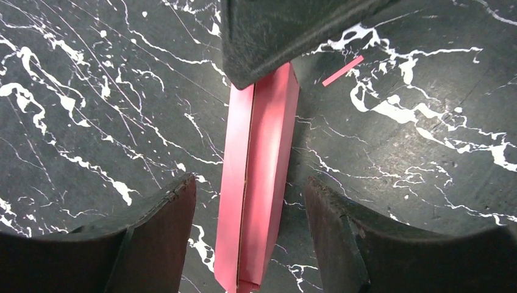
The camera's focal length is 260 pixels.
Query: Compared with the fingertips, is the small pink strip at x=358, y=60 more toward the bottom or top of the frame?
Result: The small pink strip at x=358, y=60 is nearer the top of the frame than the fingertips.
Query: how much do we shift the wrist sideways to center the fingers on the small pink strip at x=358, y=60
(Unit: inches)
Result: Should be 3.2 inches right.
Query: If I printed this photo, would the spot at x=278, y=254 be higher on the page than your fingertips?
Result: No.
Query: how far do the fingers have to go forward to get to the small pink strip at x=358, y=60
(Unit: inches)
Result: 3.9 inches ahead.
